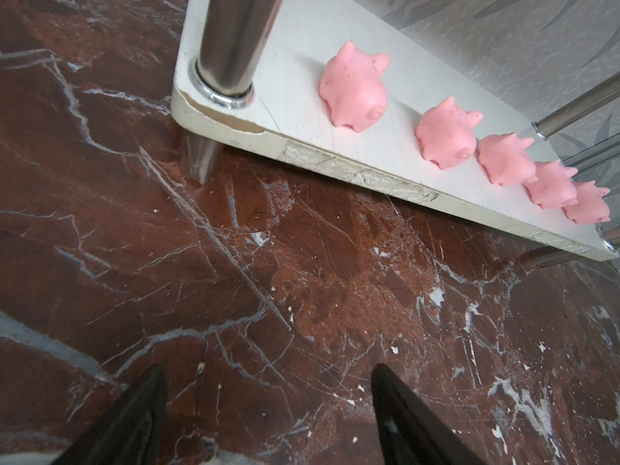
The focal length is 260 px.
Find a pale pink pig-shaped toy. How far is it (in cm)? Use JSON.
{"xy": [354, 94], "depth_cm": 13.4}
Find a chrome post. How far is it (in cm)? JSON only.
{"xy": [238, 28], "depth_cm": 9.6}
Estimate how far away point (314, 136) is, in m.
0.137
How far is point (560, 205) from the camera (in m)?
0.237
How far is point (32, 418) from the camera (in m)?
0.100
